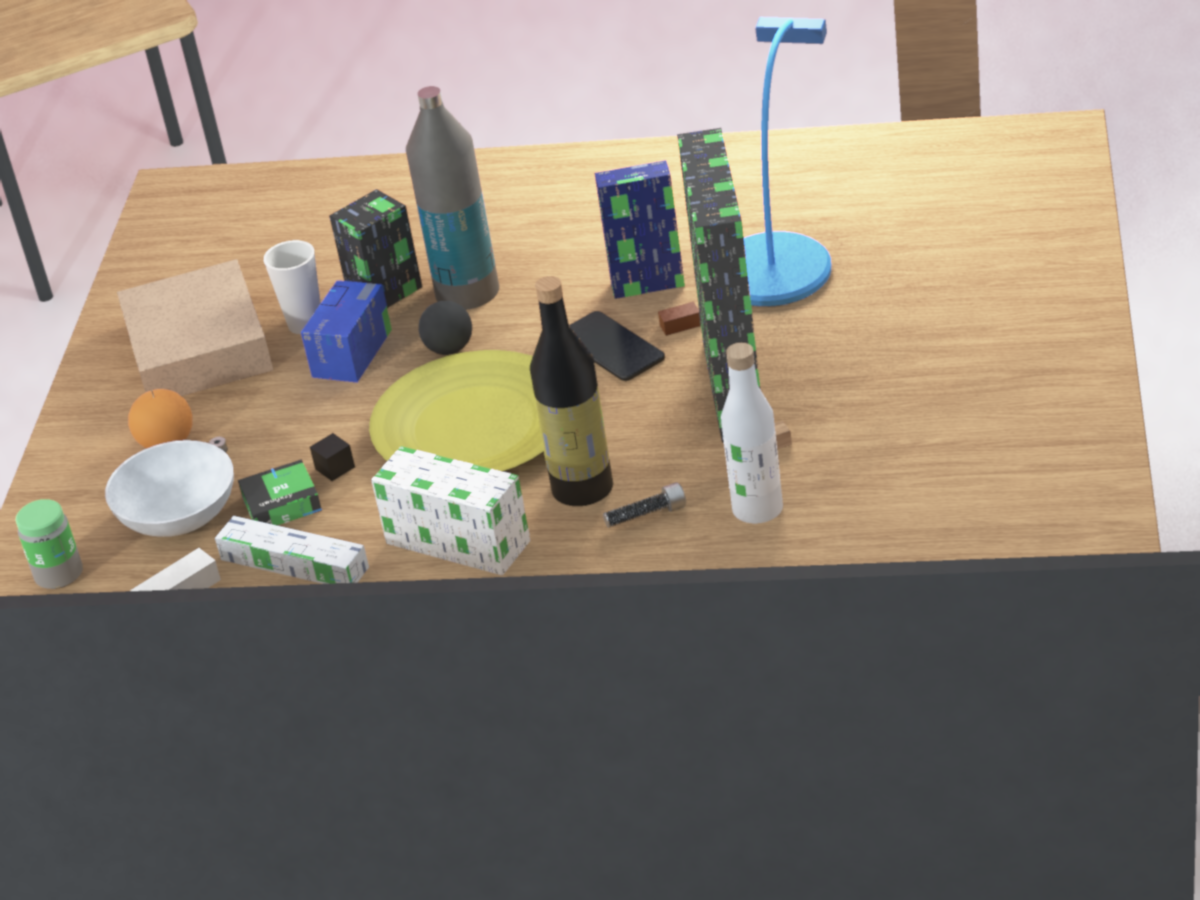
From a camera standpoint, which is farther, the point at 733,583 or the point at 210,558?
the point at 210,558

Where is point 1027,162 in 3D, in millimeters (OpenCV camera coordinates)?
(588, -395, 3529)

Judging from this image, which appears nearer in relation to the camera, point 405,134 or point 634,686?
point 634,686

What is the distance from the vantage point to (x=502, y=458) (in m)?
3.15

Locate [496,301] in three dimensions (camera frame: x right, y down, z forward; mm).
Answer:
(-138, -199, 3429)

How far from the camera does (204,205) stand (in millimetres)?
3710

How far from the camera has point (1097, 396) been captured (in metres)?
3.11

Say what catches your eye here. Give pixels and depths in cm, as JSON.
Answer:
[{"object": "phone", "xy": [616, 346], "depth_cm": 330.2}, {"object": "box", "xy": [640, 229], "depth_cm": 333.6}]

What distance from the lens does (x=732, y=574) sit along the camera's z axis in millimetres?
2542

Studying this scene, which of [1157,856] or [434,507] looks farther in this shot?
[434,507]

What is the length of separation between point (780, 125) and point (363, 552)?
2.15 metres

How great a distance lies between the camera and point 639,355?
129.16 inches

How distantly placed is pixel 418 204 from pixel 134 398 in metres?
0.45

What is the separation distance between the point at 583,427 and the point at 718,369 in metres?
0.19

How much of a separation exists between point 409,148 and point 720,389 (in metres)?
0.55

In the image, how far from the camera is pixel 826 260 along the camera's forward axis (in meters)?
3.38

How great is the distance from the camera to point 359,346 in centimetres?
331.7

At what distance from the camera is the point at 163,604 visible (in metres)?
2.62
